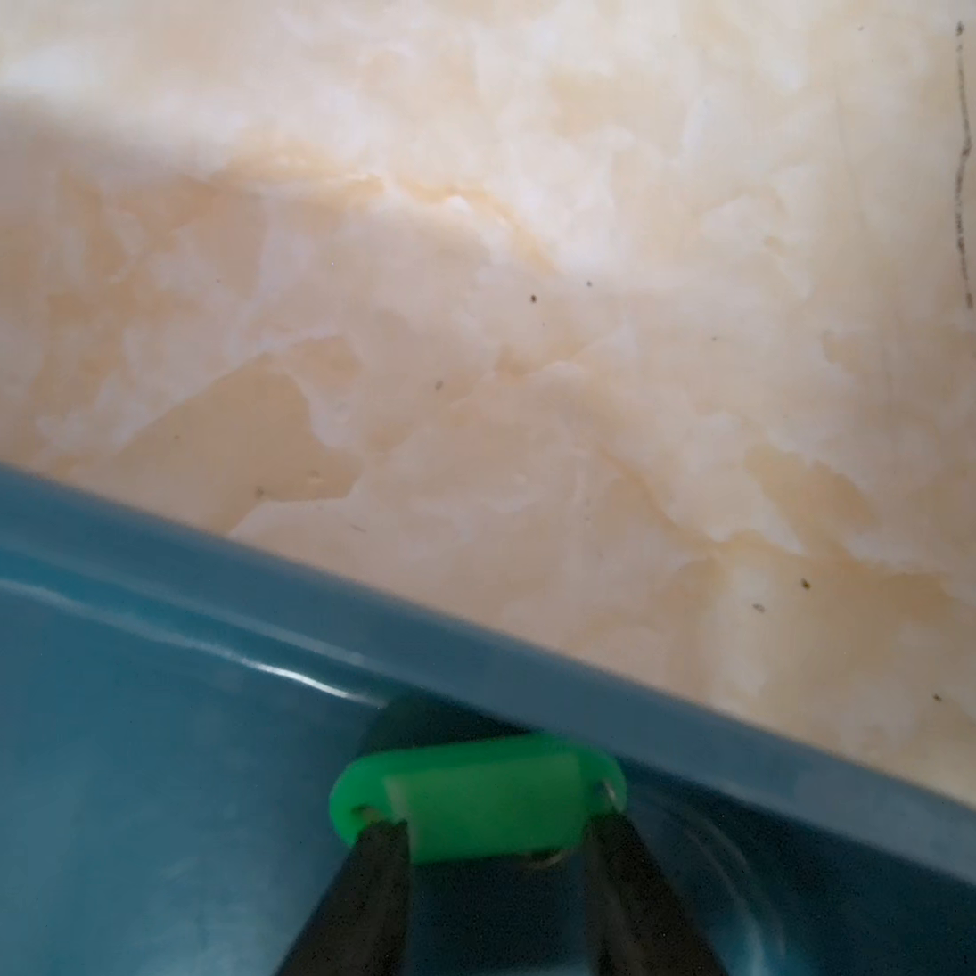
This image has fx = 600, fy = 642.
Query: Let me know the length of the green tag at (498, 796).
Result: 0.047m
Query: How far does the camera sit from the green tag at (498, 796)?
Result: 0.094m
